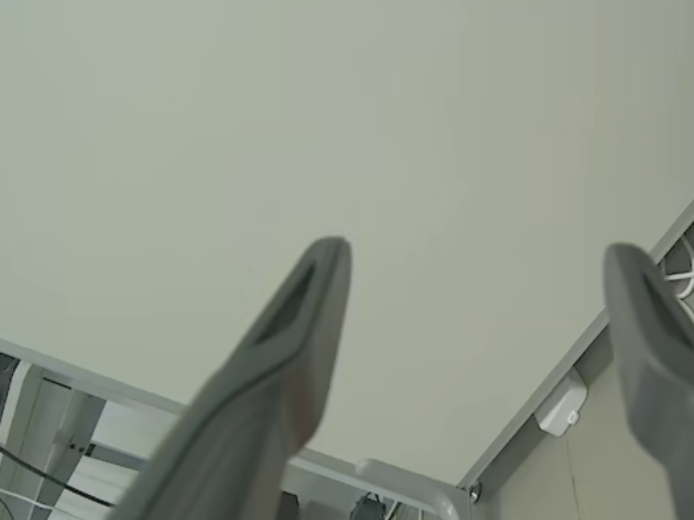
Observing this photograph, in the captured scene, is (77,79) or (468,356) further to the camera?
(468,356)

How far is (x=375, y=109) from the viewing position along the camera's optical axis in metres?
0.741

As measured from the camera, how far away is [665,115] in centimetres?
69.4

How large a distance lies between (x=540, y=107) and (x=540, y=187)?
4.14 inches

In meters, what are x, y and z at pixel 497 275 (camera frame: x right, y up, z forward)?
(0.198, -0.022, 0.846)

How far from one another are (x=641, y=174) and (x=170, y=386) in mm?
726

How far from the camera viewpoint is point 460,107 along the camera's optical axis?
724mm

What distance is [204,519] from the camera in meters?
0.069

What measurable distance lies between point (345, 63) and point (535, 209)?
0.289 metres

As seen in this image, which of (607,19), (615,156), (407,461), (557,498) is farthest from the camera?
(407,461)

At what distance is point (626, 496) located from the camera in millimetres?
782

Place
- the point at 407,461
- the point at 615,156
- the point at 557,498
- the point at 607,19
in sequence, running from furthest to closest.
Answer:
1. the point at 407,461
2. the point at 557,498
3. the point at 615,156
4. the point at 607,19

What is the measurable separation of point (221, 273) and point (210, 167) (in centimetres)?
15.2

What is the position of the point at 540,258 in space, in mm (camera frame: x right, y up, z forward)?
(251, 0, 822)

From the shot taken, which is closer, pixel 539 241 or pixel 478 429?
pixel 539 241

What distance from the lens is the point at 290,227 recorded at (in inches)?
33.12

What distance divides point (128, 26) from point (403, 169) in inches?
12.97

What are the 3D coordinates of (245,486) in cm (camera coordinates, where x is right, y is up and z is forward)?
(-1.1, -2.4, 7.4)

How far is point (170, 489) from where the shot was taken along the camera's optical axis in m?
0.071

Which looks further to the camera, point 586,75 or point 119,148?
point 119,148

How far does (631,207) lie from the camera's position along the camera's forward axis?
0.765m

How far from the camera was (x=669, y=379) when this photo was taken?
0.236ft

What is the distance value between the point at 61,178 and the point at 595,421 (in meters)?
0.776
